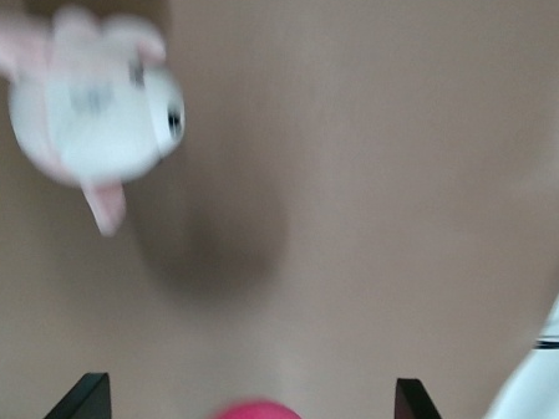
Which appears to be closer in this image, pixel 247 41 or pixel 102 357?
pixel 247 41

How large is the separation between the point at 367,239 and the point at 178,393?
1.306ft

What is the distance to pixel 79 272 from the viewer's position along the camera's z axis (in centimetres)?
58.1

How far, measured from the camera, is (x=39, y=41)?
0.337 m

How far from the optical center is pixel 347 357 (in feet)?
2.351

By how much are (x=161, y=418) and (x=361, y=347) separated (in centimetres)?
35.6

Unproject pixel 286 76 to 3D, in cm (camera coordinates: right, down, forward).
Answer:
(0.7, -12.5, 45.7)

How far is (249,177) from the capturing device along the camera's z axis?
520mm

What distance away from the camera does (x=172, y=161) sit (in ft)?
1.644

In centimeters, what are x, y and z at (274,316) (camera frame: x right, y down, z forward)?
(-0.7, 14.6, 65.1)

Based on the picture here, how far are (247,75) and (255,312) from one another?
12.83 inches

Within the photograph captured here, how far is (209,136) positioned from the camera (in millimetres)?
489

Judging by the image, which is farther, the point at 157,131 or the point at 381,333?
the point at 381,333

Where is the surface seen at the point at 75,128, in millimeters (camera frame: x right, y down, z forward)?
(-148, -59, 352)

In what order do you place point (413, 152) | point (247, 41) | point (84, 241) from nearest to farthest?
1. point (247, 41)
2. point (413, 152)
3. point (84, 241)

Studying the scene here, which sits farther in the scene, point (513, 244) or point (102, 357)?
point (102, 357)

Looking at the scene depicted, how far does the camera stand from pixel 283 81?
460 mm

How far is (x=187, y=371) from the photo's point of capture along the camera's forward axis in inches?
27.99

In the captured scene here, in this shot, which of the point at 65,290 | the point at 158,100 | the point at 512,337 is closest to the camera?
the point at 158,100

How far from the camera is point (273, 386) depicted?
2.458 ft

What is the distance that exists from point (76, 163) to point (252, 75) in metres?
0.180

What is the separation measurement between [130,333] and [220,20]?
1.422ft

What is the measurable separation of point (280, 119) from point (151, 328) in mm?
347
